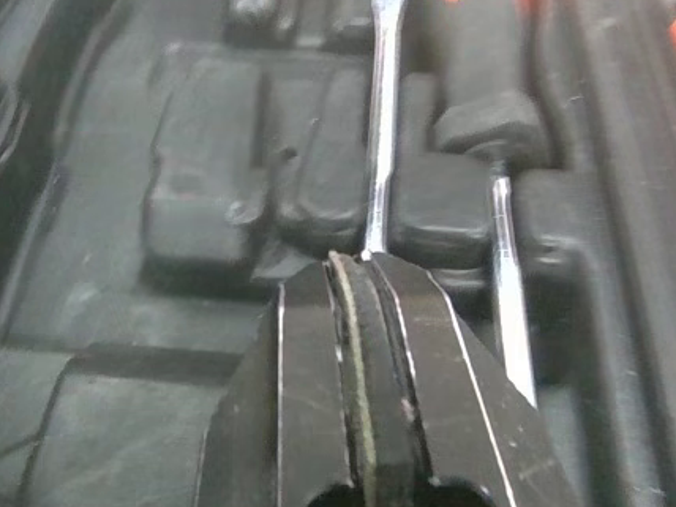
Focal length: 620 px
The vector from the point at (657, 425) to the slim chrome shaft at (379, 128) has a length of 0.07 m.
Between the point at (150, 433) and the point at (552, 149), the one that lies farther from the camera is the point at (552, 149).
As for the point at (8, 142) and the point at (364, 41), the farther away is the point at (364, 41).
